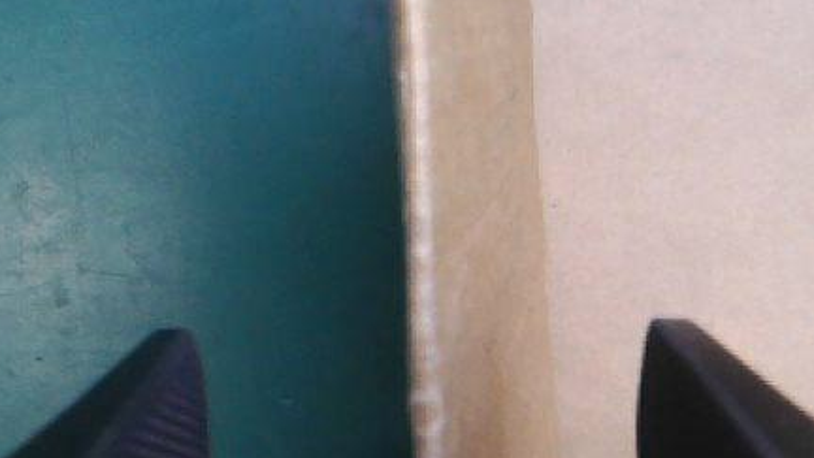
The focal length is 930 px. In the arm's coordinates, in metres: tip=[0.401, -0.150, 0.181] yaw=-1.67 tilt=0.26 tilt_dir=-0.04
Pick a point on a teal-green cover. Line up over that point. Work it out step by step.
Teal-green cover: pixel (106, 34)
Where the gripper would land: (427, 245)
Error right in the image ≈ -0.070 m
Error up in the image ≈ 0.049 m
Image right, in the arm's axes = (cos(yaw), sin(yaw)) = (cos(-1.67), sin(-1.67)) = (-0.099, -0.995)
Image up, in the arm's axes = (-sin(yaw), cos(yaw)) = (0.995, -0.099)
Move = error right * image right + error up * image up = -0.070 * (-0.099, -0.995) + 0.049 * (0.995, -0.099) = (0.056, 0.065) m
New position = tip + move = (0.401, -0.150) + (0.056, 0.065) = (0.457, -0.085) m
Length of the move = sqrt(0.056^2 + 0.065^2) = 0.086 m
Lined up to begin with (within 0.02 m)? 0.086 >= 0.02, so no
